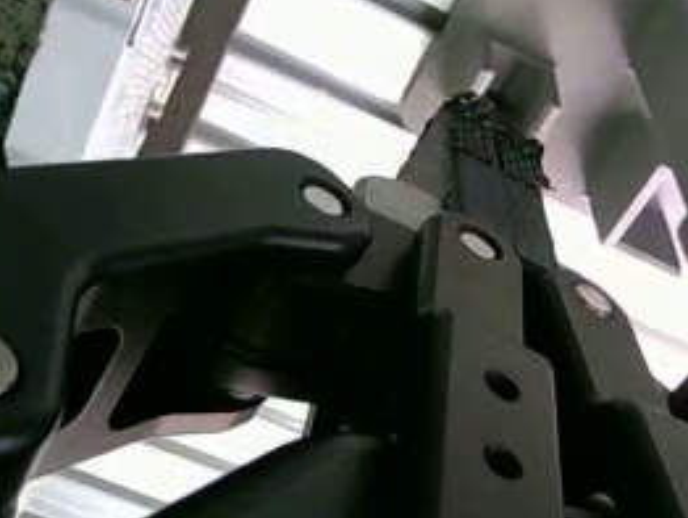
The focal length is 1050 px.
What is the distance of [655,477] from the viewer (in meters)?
0.09

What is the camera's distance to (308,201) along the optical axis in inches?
4.41

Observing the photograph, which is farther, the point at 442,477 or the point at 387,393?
the point at 387,393

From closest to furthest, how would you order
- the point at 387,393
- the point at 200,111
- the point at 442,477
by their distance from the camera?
the point at 442,477
the point at 387,393
the point at 200,111

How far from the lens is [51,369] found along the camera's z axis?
0.08m

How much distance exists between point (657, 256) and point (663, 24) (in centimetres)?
8.1

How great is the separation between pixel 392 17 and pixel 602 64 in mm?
77

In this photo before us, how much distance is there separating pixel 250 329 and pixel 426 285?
1.9 cm

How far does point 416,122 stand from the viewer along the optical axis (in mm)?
389

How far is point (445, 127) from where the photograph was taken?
15.7 centimetres

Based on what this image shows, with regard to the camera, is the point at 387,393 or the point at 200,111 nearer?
the point at 387,393

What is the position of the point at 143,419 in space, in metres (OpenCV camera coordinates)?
(-0.020, 0.016, 0.105)

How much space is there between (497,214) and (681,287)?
1.017 ft

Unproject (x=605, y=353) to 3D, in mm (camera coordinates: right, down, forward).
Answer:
(29, 10, 114)

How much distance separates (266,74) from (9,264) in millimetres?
310

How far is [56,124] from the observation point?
213mm

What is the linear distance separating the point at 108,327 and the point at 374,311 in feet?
0.10

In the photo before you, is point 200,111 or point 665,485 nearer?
point 665,485

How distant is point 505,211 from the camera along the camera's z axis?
0.457 ft

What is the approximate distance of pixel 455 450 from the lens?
8.1 centimetres

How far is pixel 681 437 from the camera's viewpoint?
0.10m

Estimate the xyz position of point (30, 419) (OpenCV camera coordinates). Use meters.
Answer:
(-0.021, 0.011, 0.073)

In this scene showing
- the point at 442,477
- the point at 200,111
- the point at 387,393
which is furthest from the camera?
the point at 200,111
